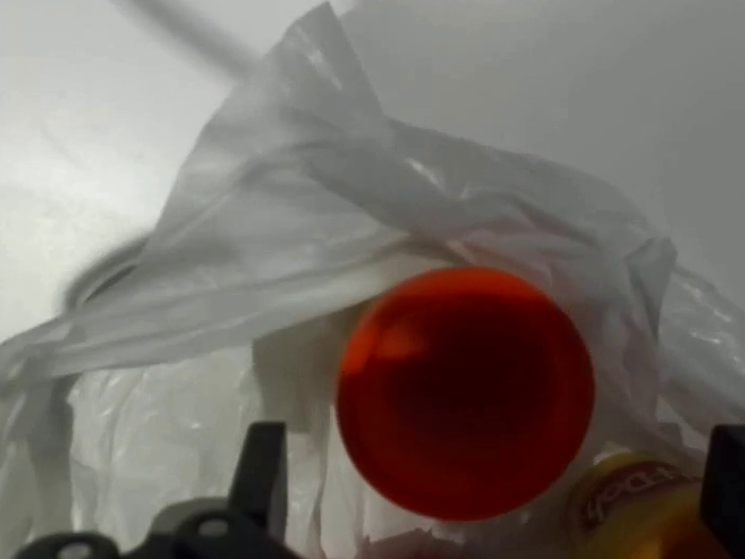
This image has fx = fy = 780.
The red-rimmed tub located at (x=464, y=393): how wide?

0.051 m

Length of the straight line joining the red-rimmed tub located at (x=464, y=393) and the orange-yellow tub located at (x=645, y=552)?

0.058 m

